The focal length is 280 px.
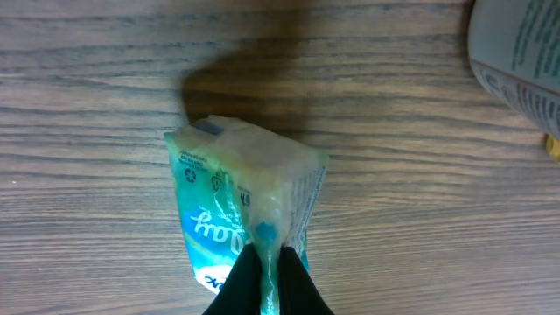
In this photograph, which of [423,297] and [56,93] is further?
[423,297]

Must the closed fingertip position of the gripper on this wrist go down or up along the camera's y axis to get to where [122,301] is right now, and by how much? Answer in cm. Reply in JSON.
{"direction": "down", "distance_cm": 6.6}

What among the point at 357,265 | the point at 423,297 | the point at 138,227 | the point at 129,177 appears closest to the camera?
the point at 129,177

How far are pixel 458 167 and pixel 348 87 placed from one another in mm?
76

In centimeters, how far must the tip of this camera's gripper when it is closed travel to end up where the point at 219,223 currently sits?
2.4

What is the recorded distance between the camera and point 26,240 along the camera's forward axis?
146 millimetres

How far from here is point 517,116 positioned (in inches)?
4.69

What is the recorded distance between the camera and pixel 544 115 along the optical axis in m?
0.073

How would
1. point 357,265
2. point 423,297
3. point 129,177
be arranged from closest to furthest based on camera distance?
point 129,177 < point 357,265 < point 423,297

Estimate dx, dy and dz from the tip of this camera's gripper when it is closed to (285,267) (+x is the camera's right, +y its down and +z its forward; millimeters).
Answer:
(2, -6, -20)

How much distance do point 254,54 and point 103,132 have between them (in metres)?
0.066

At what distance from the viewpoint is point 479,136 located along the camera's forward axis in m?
0.125

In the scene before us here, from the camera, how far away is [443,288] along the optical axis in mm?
219

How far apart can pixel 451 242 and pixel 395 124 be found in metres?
0.111

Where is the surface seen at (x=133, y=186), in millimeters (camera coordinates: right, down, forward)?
(-65, 14, 128)

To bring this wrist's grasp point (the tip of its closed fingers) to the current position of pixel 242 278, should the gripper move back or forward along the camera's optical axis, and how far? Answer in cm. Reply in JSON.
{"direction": "back", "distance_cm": 2.8}

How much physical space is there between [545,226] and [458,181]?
0.087 m

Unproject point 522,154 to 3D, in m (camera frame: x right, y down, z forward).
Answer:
(0.117, -0.001, 0.134)

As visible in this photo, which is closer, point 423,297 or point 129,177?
point 129,177

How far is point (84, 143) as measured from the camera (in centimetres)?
11.1

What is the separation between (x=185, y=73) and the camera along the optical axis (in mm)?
96

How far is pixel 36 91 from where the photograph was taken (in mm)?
96

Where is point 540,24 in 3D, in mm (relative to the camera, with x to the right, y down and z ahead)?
(62, -31, 67)

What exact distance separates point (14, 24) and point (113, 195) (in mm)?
74

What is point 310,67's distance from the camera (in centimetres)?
9.9

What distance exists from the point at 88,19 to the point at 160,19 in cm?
2.1

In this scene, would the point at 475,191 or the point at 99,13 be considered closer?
the point at 99,13
